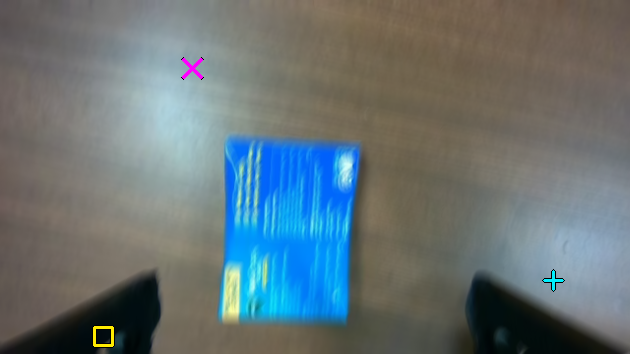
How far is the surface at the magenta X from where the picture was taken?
8.6 inches

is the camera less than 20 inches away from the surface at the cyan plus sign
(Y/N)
Y

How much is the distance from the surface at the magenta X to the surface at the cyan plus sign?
11.9 inches

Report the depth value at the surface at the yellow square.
2.8 inches

